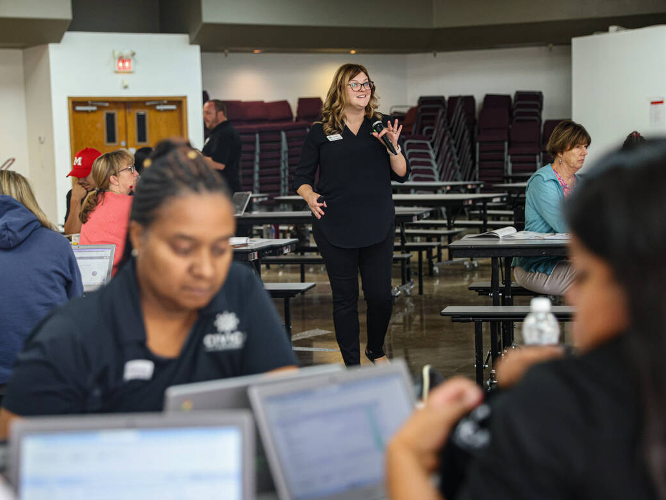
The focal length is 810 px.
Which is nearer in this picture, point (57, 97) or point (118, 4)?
point (57, 97)

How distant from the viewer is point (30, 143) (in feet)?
39.3

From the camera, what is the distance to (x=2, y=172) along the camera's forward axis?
2981 mm

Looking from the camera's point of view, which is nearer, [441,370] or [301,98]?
[441,370]

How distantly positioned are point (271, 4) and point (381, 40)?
196 cm

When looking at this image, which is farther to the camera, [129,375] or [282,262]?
[282,262]

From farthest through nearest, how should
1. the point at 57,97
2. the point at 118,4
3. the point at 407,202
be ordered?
the point at 118,4
the point at 57,97
the point at 407,202

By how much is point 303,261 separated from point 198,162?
5.64 meters

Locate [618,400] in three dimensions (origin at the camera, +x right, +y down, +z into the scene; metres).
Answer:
(0.30, 0.16, 0.83)

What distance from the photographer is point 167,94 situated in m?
11.5

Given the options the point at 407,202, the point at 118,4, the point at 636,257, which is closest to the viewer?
the point at 636,257

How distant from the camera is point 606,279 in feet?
2.87

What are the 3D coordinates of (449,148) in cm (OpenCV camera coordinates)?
(197, -172, 1368)

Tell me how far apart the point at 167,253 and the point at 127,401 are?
27cm

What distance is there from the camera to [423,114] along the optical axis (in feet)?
45.6

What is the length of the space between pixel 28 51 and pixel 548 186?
9.46 m

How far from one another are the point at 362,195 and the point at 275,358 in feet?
8.33

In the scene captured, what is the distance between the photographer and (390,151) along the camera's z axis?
3.98 metres

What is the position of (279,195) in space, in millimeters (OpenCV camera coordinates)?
(-856, -866, 12886)

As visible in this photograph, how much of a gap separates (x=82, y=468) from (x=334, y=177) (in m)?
3.11

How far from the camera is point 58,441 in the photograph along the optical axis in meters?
0.96

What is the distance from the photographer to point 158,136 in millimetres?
11883

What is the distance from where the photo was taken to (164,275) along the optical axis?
1327 mm
